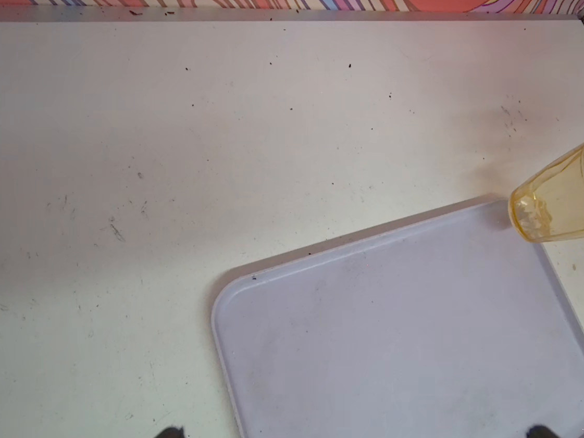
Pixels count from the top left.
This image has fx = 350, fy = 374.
[request] I'd like the distance from the camera to the spot at (115, 160). (in centimetres)
[reply] 34.7 centimetres from the camera.
[request] I'd like the distance from the camera to the spot at (278, 202). (in centimetres)
[reply] 35.7 centimetres from the camera.
[request] I'd like the distance from the camera to the spot at (150, 173). (in centimetres)
[reply] 34.8 centimetres from the camera.
[request] I'd like the distance from the camera to the spot at (392, 138). (in centimetres)
[reply] 41.2 centimetres from the camera.
[request] I'd like the distance from the camera to the spot at (315, 171). (in centimetres)
[reply] 37.7 centimetres from the camera.
[request] I'd like the distance from the camera to the spot at (410, 392). (in centimetres)
[reply] 30.2 centimetres from the camera.
